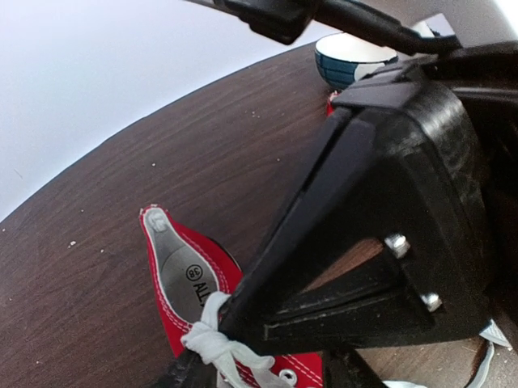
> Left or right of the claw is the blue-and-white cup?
Right
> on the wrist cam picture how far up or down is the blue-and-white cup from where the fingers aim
Up 0.126 meters
